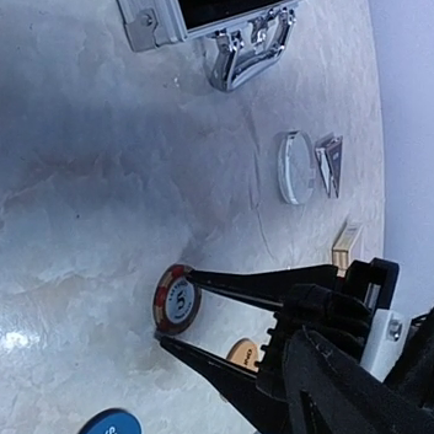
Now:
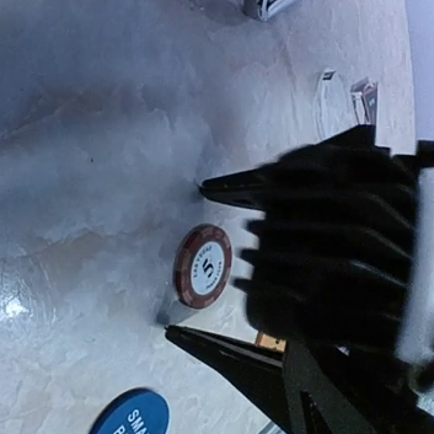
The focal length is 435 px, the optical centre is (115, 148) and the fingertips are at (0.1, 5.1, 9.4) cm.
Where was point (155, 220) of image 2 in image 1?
[129, 266]
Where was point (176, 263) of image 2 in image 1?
[154, 297]
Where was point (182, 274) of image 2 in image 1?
[158, 307]
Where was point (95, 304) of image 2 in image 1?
[78, 334]
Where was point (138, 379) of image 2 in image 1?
[114, 400]
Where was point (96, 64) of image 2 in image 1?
[83, 137]
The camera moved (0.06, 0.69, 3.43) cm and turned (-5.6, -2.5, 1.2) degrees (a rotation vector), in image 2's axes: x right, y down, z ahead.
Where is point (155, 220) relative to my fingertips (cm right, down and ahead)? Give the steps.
Match in image 1: (129, 266)
Lens distortion: small
Corrected for the turn = (129, 266) rotated by (5.6, 2.5, -1.2) degrees = (150, 221)
Shift in x = 150 - 155 = -5 px, too small to triangulate
Depth by eye: about 17.3 cm
Right of the camera = (x - centre x) * depth / focal length = (155 - 115) * 17.3 / 435 = 1.6 cm
Down from the camera = (y - centre y) * depth / focal length = (220 - 148) * 17.3 / 435 = 2.9 cm
Offset = (right, down, depth) - fingertips = (1.6, 2.9, 17.3) - (0.1, 5.1, 9.4) = (1.5, -2.2, 7.9) cm
Between the fingers? no
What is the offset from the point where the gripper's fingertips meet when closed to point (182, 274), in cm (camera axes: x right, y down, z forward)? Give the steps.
Match in image 1: (158, 307)
Lens distortion: too large to triangulate
Depth by eye: about 18.3 cm
Right of the camera: about 2.9 cm
Down from the camera: about 5.5 cm
Offset = (right, down, depth) - fingertips = (2.9, 5.5, 18.3) - (0.1, 5.1, 9.4) = (2.8, 0.4, 8.9) cm
Between the fingers? no
